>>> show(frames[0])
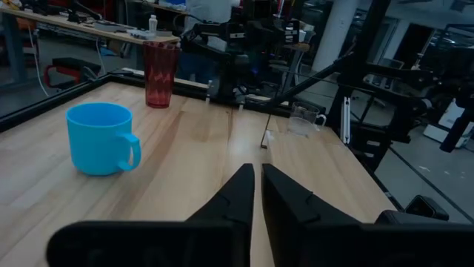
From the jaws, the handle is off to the left as seen in the photo.
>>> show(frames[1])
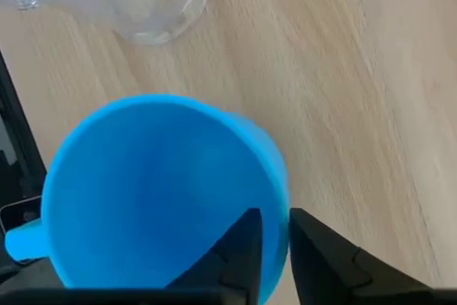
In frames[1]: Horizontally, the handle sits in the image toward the left.
